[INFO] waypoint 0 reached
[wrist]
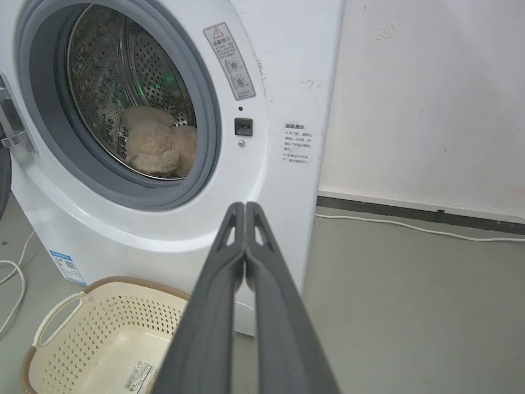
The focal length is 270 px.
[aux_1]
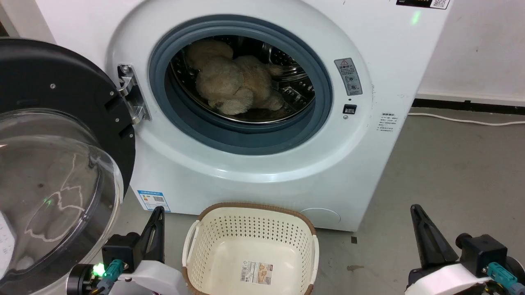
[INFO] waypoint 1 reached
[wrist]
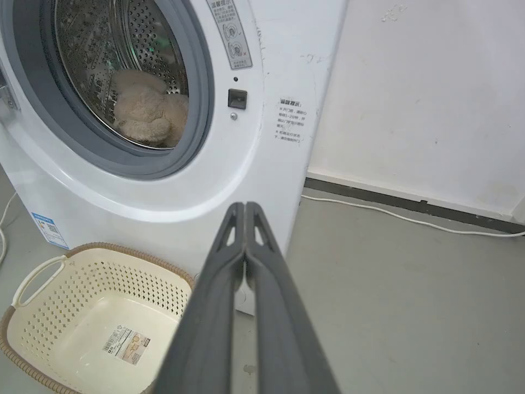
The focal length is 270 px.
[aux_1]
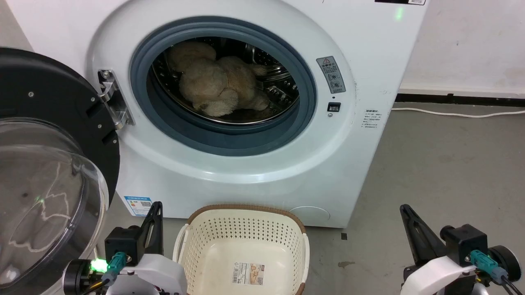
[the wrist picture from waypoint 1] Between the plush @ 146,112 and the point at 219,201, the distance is thirty-one centimetres.
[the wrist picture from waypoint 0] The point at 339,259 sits eighty centimetres from the camera.
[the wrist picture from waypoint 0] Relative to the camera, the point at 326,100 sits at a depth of twenty-seven centimetres.
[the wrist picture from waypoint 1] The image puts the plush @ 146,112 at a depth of fifty-six centimetres.
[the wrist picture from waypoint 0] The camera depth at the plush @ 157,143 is fifty-nine centimetres.
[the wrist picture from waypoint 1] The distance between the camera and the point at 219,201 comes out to forty centimetres.
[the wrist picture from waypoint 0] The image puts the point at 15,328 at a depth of fifty-eight centimetres.
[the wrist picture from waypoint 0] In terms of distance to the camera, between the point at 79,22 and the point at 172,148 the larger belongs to the point at 172,148.
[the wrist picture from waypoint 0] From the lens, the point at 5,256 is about seventy-seven centimetres away.
